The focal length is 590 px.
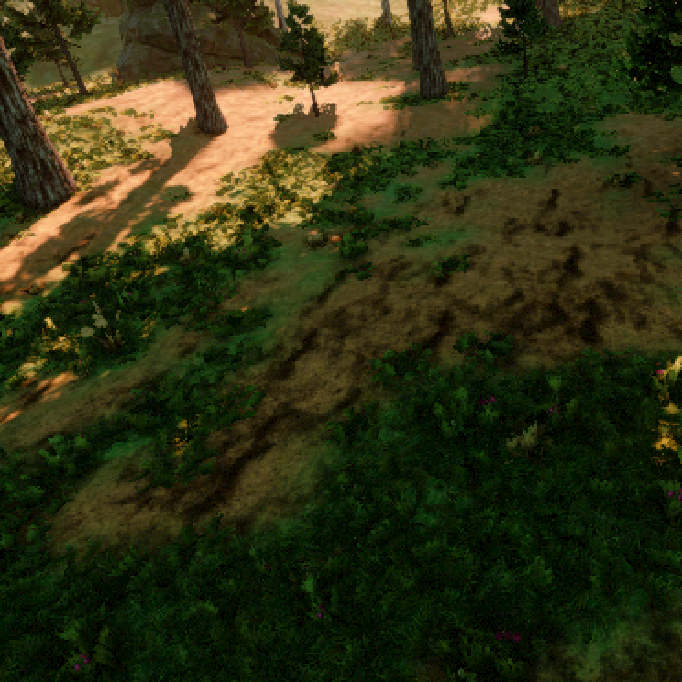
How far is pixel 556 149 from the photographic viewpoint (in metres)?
15.9

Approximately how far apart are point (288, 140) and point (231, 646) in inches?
642

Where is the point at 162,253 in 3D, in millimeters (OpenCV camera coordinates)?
(-3763, -1931, 13494)

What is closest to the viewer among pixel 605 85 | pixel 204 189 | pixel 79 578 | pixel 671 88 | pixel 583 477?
pixel 583 477

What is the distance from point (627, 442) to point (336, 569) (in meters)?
3.03

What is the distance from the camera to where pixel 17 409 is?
9.99m

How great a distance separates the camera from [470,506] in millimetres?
5513

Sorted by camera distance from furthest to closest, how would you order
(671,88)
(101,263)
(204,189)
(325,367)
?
(204,189) → (101,263) → (671,88) → (325,367)

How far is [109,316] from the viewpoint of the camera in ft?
38.6

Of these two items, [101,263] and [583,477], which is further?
[101,263]

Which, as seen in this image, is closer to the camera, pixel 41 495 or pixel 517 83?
pixel 41 495

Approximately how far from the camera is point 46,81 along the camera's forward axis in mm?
35461

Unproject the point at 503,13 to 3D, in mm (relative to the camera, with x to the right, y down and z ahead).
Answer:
(5821, -11713, 19776)

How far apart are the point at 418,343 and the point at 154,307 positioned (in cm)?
583

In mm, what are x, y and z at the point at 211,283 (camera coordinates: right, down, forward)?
(-2368, -1131, 11716)

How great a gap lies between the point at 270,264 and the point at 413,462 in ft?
22.6

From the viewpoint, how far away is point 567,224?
37.7ft

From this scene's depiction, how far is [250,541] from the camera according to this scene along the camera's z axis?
6105mm

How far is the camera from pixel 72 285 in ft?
41.8

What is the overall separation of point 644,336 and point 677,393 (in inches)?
49.4

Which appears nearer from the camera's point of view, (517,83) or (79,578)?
(79,578)

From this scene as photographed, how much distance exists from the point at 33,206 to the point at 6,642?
1257 centimetres

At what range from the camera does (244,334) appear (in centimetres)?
1001
